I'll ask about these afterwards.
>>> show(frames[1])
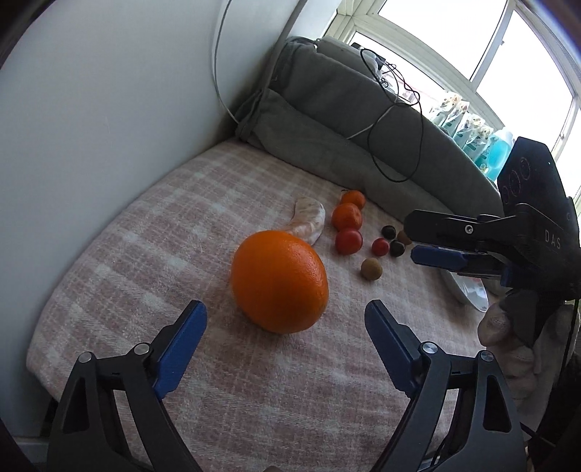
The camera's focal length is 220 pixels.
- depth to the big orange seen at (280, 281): 129 mm
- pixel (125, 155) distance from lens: 151 mm
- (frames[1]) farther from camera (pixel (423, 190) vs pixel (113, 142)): pixel (423, 190)
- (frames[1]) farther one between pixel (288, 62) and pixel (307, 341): pixel (288, 62)
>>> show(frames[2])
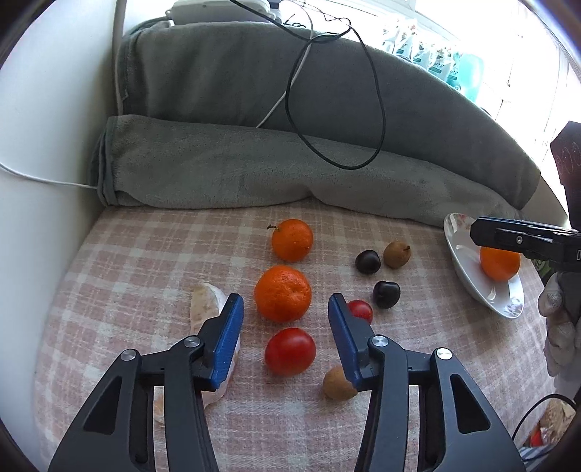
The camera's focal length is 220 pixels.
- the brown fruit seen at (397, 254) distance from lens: 199 mm
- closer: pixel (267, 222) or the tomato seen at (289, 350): the tomato seen at (289, 350)
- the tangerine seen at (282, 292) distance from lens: 143 mm
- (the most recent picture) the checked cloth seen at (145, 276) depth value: 160 mm
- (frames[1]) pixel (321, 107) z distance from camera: 356 mm
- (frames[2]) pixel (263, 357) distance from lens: 138 mm
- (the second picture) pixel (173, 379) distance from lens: 56 mm
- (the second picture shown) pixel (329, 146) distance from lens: 229 mm
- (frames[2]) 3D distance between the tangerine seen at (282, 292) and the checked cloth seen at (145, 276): 117 mm
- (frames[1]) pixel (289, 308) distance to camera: 131 mm
